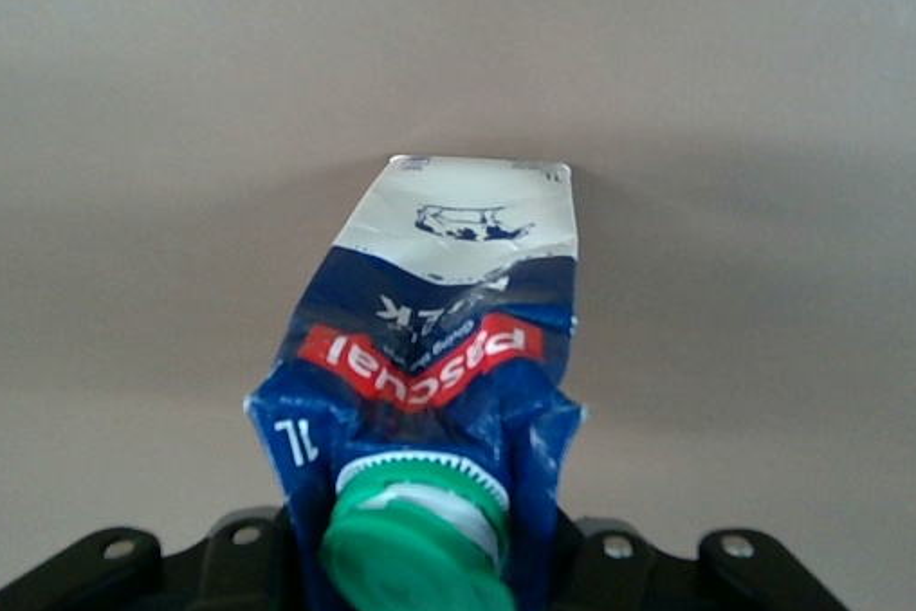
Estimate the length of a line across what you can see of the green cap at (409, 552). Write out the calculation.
True size ~ 3.2 cm
Edges: (322, 546), (503, 560)
Size in the image = sqrt((503 - 322)**2 + (560 - 546)**2) = 182 px
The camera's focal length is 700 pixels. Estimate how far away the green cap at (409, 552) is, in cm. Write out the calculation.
Distance from the camera = focal length * true size / size in the image = 700 * 3.2 / 182 = 12.3 cm
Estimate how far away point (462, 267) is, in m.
0.193
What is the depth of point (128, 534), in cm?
11.5
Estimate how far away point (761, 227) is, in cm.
31.1
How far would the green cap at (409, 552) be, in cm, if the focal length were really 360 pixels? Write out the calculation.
Distance from the camera = focal length * true size / size in the image = 360 * 3.2 / 182 = 6.3 cm
